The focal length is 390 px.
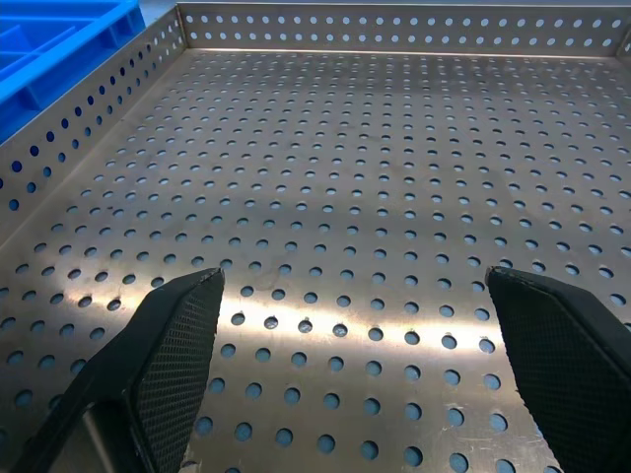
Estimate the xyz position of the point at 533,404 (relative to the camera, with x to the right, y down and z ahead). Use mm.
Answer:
(46, 35, 80)

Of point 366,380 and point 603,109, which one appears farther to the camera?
point 603,109

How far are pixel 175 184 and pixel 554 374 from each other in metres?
0.242

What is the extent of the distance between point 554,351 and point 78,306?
20.6cm

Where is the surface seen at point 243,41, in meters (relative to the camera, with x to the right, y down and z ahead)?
(-0.072, -0.207, 0.413)

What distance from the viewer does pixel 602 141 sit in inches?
10.96

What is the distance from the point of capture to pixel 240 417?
0.156 meters

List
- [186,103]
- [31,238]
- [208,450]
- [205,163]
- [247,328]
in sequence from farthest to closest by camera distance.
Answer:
[186,103], [205,163], [31,238], [247,328], [208,450]

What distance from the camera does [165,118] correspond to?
328 millimetres

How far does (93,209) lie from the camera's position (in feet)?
0.819

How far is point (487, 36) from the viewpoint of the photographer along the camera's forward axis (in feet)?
1.245

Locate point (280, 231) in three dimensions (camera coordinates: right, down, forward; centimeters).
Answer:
(-1.7, -0.3, 22.8)

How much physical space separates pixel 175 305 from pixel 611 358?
7.7cm

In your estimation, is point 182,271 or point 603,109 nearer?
point 182,271

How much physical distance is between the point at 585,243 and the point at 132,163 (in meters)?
0.296

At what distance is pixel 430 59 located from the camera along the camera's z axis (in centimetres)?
38.6

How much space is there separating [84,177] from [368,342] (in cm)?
22.6

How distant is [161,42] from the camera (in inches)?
14.82

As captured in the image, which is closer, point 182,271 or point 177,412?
point 177,412

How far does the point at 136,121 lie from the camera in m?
0.324

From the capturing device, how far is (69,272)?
0.213m

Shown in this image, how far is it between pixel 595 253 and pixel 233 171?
0.732 ft

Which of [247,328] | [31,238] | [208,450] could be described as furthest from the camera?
[31,238]
